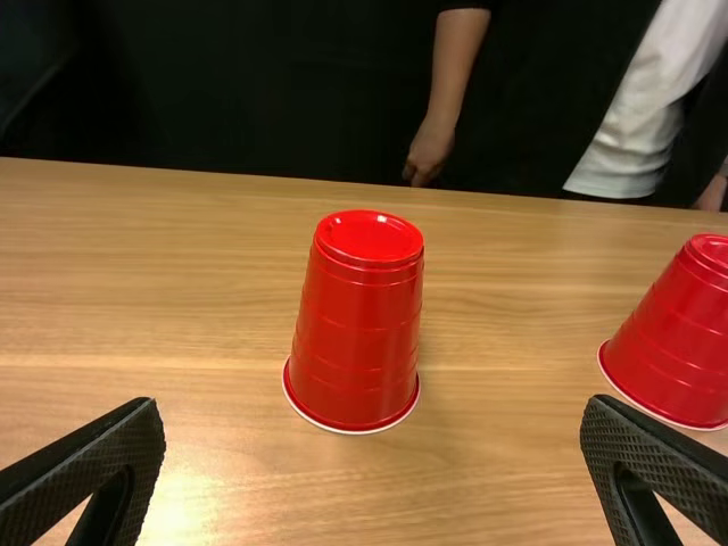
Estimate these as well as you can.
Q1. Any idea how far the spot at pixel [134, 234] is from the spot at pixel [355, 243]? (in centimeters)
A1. Around 29.5 cm, point to point.

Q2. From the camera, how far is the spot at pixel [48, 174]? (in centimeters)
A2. Its depth is about 52.2 cm.

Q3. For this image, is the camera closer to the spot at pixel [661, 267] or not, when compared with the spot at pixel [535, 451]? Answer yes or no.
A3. no

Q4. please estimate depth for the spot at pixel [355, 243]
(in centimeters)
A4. Maybe 24.0 cm.

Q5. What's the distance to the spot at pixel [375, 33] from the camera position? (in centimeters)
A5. About 65.0 cm from the camera.

